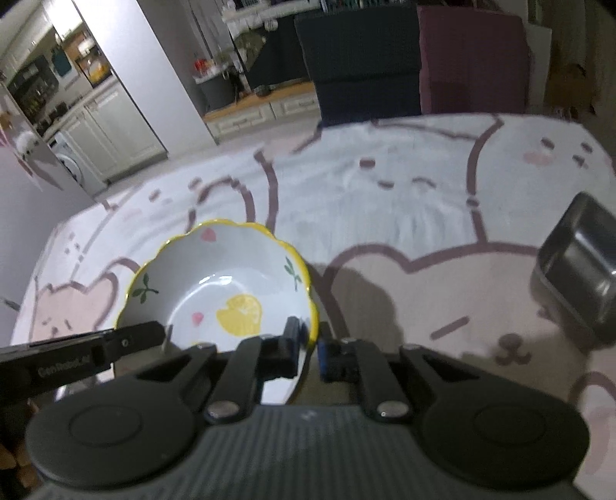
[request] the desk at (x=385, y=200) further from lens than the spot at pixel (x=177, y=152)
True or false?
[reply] false
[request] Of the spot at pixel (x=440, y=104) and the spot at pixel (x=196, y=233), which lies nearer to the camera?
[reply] spot at pixel (x=196, y=233)
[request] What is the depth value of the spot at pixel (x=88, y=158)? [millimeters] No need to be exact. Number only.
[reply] 1909
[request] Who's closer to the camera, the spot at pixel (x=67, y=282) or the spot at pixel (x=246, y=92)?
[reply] spot at pixel (x=67, y=282)
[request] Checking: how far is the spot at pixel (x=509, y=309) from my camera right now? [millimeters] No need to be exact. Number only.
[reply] 187
